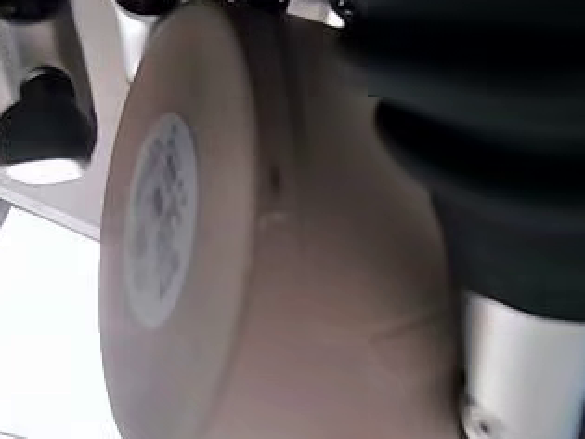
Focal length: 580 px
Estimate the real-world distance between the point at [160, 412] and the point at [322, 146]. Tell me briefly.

Just about 5.1 centimetres.

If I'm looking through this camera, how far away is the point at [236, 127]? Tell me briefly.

It's 8.3 centimetres away.

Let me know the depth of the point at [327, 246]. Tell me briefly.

I'd estimate 8.3 centimetres.

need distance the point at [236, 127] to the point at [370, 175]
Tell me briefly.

It comes to 2.1 centimetres.

